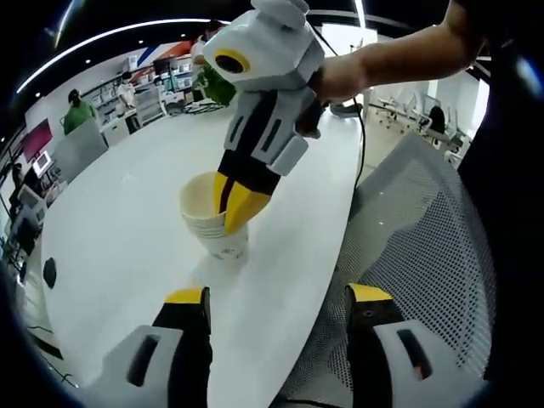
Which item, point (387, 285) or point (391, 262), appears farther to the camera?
point (391, 262)

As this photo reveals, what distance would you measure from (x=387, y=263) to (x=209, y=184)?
0.830 ft

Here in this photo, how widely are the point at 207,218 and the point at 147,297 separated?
0.181m

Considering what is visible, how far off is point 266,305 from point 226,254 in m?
0.079

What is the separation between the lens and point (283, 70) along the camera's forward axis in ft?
0.312

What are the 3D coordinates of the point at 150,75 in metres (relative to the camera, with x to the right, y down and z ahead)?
(-3.544, -3.622, 3.116)

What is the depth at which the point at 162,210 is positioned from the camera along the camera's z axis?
0.311 m

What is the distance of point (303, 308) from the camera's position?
19.0cm

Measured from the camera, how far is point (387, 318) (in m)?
0.063

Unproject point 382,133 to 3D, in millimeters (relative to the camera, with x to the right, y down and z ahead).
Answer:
(1914, -1271, 2688)

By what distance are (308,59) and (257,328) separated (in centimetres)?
26.3

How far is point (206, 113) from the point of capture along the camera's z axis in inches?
32.30

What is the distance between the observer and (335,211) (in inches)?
12.01

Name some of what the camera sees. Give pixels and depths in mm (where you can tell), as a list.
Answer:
- white table (127, 221): 287 mm
- mesh chair (408, 280)

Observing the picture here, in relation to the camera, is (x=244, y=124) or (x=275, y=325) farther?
(x=275, y=325)

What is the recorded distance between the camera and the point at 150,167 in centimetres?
44.2

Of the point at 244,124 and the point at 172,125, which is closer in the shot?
the point at 244,124

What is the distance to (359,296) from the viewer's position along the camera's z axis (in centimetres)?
8.8
